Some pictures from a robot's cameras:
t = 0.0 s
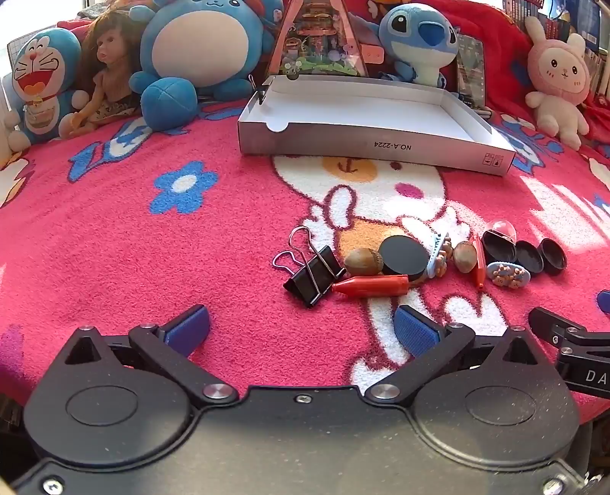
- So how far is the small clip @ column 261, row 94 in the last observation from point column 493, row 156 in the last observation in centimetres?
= 29.4
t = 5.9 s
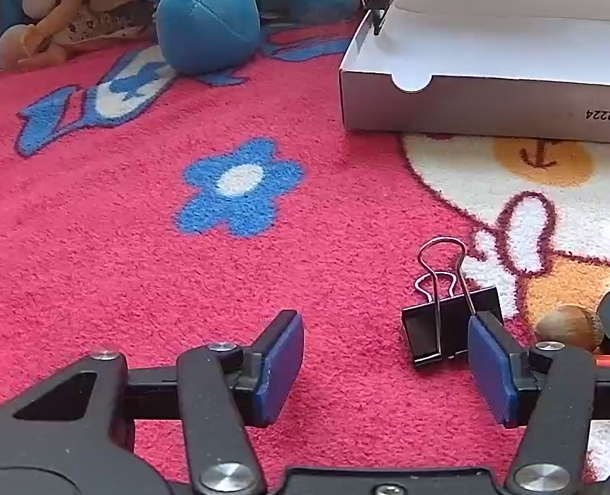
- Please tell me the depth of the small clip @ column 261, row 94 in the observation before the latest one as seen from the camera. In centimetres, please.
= 34.0
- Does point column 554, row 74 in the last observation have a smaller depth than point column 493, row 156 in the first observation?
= No.
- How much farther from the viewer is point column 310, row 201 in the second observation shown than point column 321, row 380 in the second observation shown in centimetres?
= 7.3
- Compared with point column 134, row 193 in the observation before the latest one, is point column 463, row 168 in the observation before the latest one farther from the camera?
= Yes.
